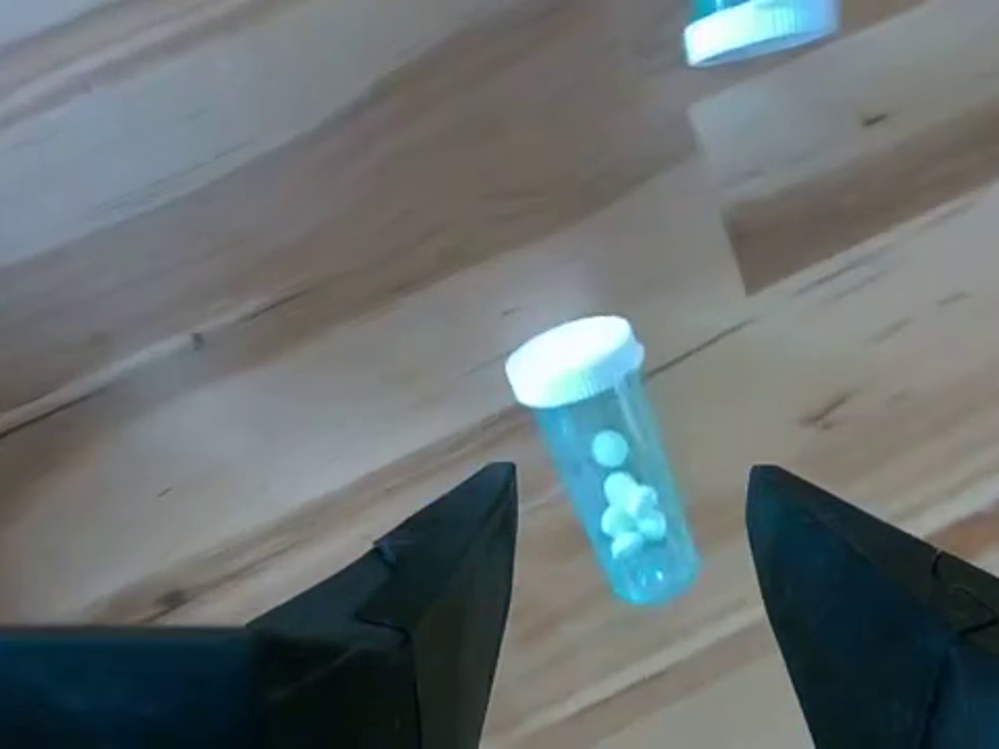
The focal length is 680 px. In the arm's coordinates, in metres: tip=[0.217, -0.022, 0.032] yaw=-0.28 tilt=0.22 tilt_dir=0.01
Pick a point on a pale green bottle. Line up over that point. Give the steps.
Pale green bottle: at (610, 469)
Going straight down, the gripper lands at: (590, 415)
Error right in the picture ≈ 0.004 m
Error up in the picture ≈ -0.014 m
Picture right, in the arm's axes = (cos(yaw), sin(yaw)) = (cos(-0.28), sin(-0.28)) = (0.961, -0.276)
Picture up, in the arm's axes = (-sin(yaw), cos(yaw)) = (0.276, 0.961)
Move = error right × picture right + error up × picture up = 0.004 × (0.961, -0.276) + (-0.014) × (0.276, 0.961) = (0.000, -0.015) m
Target = tip + move = (0.217, -0.022) + (0.000, -0.015) = (0.217, -0.037) m
Distance to move = √(0.000² + (-0.015)²) = 0.015 m
Already lined up (within 0.02 m)? 0.015 < 0.02, so yes
